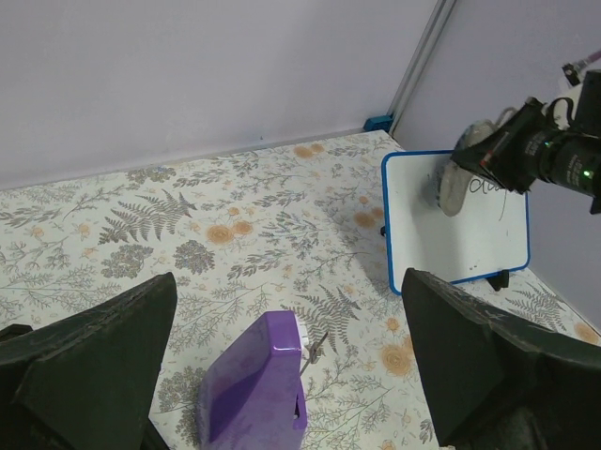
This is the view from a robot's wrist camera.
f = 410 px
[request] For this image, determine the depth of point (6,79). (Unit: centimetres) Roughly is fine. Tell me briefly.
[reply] The distance between the lens and point (6,79) is 50 cm.
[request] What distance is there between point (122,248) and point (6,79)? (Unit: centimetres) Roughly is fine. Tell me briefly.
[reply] The direct distance between point (122,248) and point (6,79) works out to 25 cm.
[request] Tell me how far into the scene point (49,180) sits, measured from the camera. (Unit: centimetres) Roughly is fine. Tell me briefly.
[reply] Relative to the camera, point (49,180) sits at a depth of 62 cm.
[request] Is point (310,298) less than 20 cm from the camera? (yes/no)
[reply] No
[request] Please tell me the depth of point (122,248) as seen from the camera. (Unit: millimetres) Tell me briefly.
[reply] From where the picture was taken, point (122,248) is about 558 mm away.
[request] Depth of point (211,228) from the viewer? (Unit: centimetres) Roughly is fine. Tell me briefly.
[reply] The camera is separated from point (211,228) by 62 cm.
